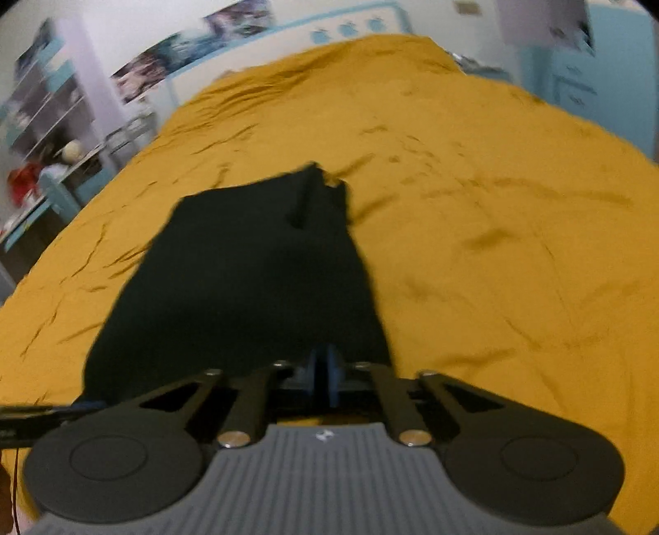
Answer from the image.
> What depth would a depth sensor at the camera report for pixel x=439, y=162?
About 34.9 cm
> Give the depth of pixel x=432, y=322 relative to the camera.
About 17.1 cm
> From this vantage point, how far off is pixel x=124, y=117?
About 173.2 cm
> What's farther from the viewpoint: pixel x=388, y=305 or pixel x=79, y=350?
Pixel x=79, y=350
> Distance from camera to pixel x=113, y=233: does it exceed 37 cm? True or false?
True
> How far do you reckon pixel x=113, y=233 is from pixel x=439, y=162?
About 67.8 cm
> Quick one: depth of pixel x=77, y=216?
About 86.9 cm
